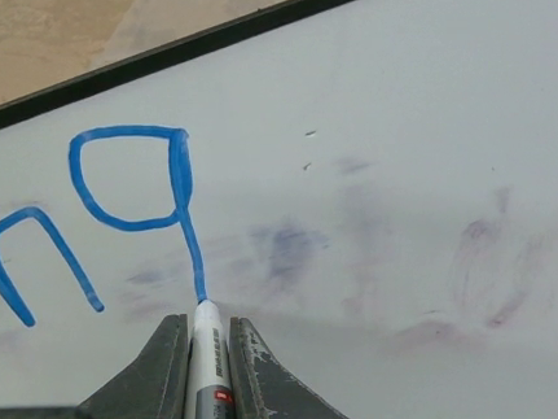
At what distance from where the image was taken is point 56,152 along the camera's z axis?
156 millimetres

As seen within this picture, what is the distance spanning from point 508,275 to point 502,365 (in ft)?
0.117

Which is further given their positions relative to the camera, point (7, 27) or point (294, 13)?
point (7, 27)

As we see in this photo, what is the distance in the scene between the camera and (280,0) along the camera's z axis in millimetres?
582

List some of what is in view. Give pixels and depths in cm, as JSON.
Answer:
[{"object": "board", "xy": [462, 151], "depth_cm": 17.7}, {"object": "grey marker", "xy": [209, 370], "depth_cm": 11.4}]

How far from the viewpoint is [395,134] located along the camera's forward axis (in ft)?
0.564

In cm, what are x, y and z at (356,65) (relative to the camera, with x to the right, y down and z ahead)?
(2.1, -4.0, 16.3)

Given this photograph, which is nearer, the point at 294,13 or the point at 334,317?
the point at 294,13

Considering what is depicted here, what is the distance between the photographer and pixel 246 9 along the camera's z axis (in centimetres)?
57.9

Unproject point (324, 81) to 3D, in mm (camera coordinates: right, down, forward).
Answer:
(12, -36, 163)

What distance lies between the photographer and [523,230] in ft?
0.624

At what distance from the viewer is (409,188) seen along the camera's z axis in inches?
7.04

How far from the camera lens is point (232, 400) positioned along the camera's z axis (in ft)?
0.344

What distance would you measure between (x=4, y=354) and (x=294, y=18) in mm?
137

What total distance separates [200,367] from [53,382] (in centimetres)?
9.1

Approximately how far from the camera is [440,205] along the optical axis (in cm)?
18.3

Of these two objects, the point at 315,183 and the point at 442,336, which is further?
the point at 442,336

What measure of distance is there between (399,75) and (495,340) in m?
0.101
